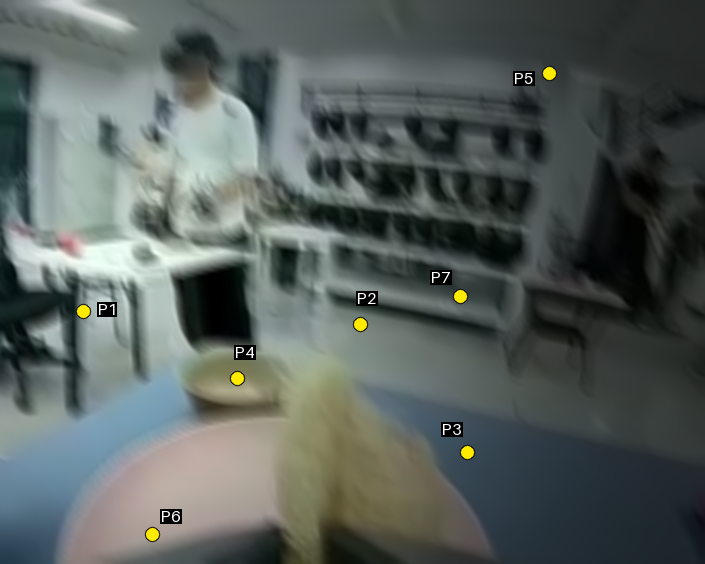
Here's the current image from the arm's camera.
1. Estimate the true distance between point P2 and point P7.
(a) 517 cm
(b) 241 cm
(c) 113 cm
(c) 113 cm
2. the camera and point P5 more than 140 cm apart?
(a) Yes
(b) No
(a) Yes
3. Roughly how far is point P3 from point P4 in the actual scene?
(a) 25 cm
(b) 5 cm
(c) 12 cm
(a) 25 cm
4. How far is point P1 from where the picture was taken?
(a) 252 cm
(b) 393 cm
(a) 252 cm
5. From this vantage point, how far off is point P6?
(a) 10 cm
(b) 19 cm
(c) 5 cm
(b) 19 cm
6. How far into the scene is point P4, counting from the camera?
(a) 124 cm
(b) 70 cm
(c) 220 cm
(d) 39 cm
(d) 39 cm
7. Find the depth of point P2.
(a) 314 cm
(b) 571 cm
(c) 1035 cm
(a) 314 cm
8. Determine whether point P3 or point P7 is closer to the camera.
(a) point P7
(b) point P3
(b) point P3
